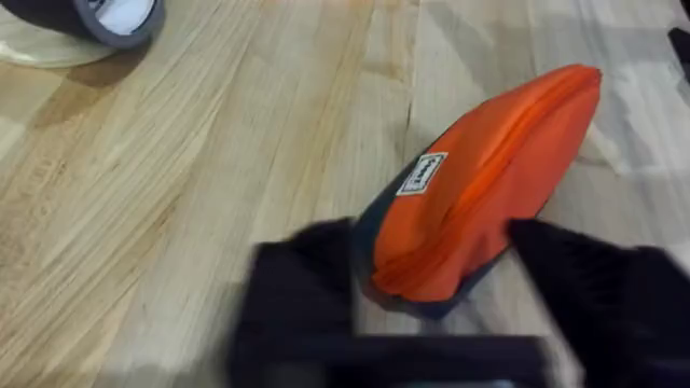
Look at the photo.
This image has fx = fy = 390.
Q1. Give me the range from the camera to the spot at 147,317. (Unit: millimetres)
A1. 195 millimetres from the camera.

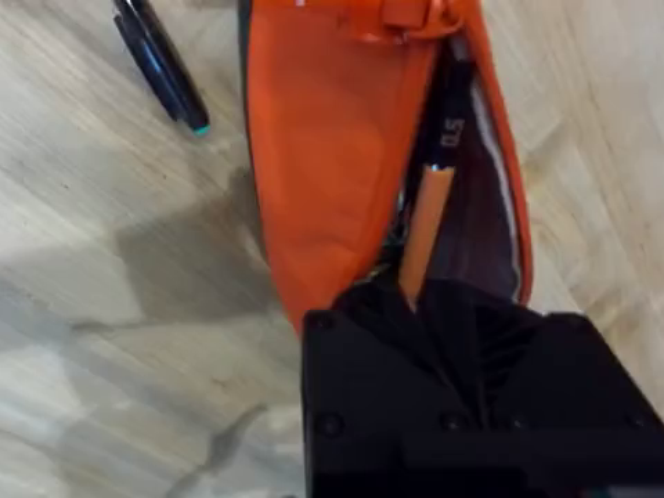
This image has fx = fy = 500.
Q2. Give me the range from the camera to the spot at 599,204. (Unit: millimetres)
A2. 334 millimetres from the camera.

